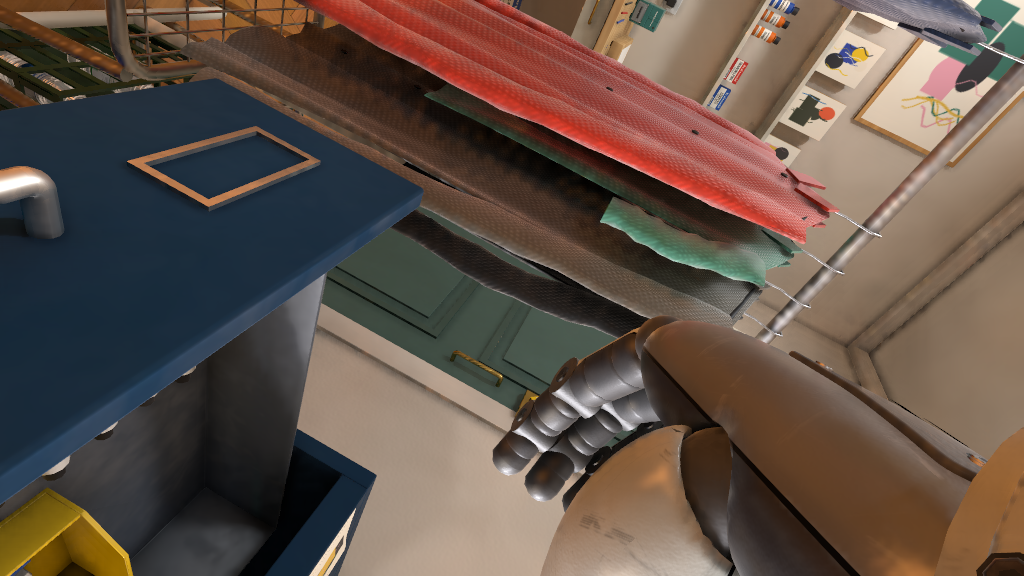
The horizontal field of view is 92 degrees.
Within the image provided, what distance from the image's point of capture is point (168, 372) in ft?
0.634

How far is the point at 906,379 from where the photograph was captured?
2.469m

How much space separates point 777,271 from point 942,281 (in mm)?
744

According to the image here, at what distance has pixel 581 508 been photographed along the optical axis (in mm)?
79

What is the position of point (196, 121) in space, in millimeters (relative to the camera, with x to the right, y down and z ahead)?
(-205, -108, 320)

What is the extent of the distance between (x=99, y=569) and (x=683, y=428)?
2.046ft

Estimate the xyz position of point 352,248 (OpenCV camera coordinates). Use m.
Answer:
(-0.096, -0.024, 0.296)

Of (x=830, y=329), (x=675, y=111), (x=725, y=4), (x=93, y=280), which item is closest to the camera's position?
(x=93, y=280)

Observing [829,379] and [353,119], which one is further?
[353,119]

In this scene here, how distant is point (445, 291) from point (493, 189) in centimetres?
126.0

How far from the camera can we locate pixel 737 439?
2.68 inches

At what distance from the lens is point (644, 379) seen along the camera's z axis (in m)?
0.102

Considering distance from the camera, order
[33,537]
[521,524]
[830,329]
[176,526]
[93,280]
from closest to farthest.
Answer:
[93,280], [33,537], [176,526], [521,524], [830,329]

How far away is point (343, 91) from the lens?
0.772 metres

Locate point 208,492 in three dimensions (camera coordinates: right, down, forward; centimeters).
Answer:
(-42.0, 28.3, 68.4)

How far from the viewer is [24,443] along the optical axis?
0.151 m

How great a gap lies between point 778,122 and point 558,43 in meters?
2.016

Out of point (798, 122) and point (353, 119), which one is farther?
point (798, 122)

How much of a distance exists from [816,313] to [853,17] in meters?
1.530

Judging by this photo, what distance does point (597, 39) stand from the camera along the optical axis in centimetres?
192.5

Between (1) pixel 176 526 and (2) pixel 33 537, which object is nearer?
(2) pixel 33 537

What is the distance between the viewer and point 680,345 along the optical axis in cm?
9.6

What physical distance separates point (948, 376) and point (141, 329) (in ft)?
9.788
